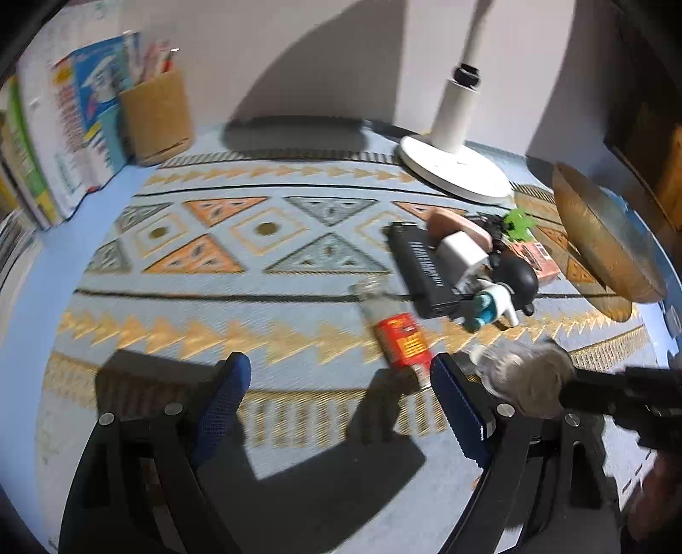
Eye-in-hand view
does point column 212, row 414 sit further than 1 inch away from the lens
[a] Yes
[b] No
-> a
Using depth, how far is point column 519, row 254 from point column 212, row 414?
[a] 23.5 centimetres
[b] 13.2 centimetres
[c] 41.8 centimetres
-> a
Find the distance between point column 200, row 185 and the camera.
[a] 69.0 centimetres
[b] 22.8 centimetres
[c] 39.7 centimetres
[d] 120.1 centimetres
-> b
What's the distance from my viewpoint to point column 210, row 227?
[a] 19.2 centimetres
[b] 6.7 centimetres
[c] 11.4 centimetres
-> a
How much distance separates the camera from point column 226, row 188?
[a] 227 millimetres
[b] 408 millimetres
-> a
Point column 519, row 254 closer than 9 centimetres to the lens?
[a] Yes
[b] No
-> b
